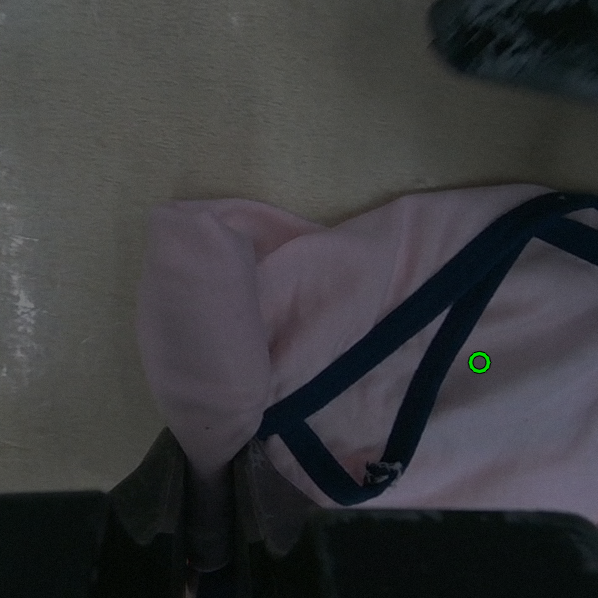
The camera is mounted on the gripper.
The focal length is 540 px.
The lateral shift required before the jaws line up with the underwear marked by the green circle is 74 mm right.
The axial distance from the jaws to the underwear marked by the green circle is 14 mm.
